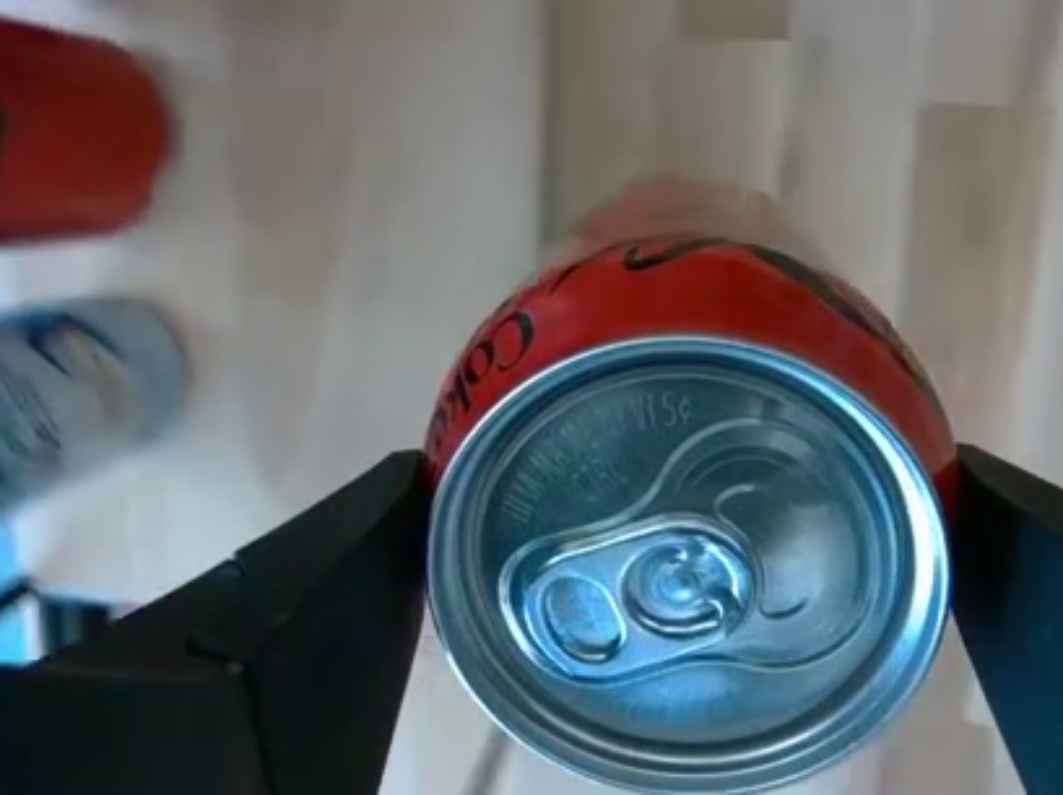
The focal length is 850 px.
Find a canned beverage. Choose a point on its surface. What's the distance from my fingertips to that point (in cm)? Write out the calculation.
Where the fingertips would meet: pixel (684, 493), depth ≈ 11.0 cm
Canned beverage: pixel (690, 437), depth ≈ 8.3 cm
Ahead = object depth - fingertip depth = 8.3 - 11.0 = -2.7 cm
Right of the fingertips ≈ -0.2 cm
Down from the fingertips ≈ -1.0 cm
Distance = √(ahead² + right² + down²) = √((-2.7)² + (-0.2)² + (-1.0)²) = 2.9 cm
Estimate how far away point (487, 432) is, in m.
0.084
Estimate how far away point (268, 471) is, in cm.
29.3
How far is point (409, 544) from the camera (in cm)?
9.3
